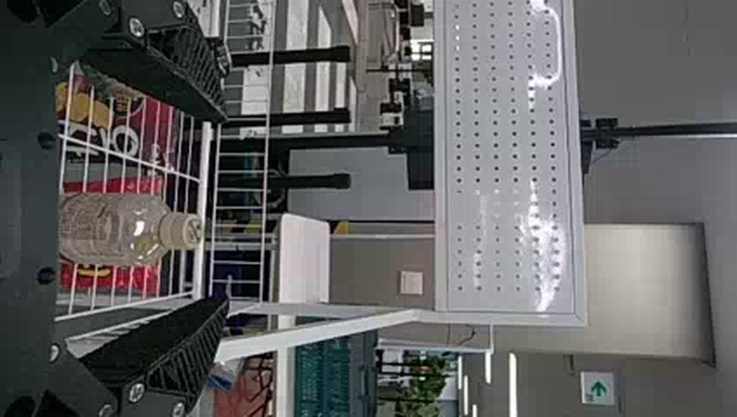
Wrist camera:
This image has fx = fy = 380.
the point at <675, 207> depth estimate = 254.2 cm
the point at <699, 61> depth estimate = 270.5 cm
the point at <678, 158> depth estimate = 257.0 cm
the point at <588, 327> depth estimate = 199.5 cm
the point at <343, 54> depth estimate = 178.2 cm
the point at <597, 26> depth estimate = 303.8 cm
